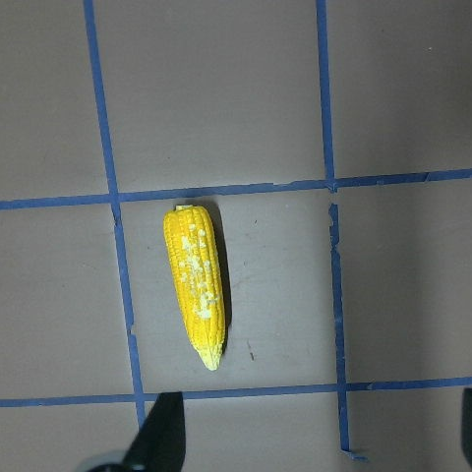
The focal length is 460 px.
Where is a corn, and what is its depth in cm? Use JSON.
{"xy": [188, 230], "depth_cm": 45.8}
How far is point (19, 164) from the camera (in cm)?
49.3
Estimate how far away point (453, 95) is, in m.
0.469
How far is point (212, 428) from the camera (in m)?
0.553
